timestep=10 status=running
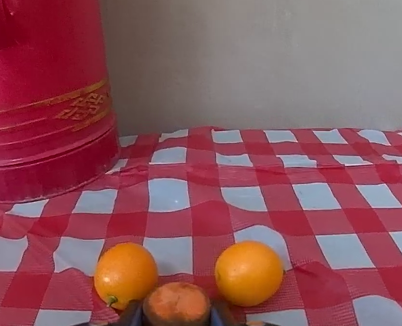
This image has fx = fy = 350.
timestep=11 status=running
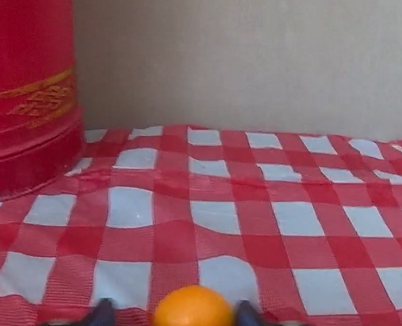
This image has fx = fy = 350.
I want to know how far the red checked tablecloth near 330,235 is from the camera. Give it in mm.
214 millimetres
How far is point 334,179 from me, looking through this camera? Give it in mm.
275 millimetres
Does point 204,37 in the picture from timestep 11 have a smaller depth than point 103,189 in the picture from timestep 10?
no
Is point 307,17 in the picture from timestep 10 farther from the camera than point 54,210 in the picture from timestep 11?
yes
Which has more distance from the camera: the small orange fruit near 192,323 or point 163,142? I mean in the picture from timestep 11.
point 163,142
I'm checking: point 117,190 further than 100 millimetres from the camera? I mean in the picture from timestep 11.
yes
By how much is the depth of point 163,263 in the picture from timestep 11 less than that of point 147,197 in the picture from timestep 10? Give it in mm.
73 millimetres
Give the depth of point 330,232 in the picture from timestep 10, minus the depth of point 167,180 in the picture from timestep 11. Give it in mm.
-34 millimetres
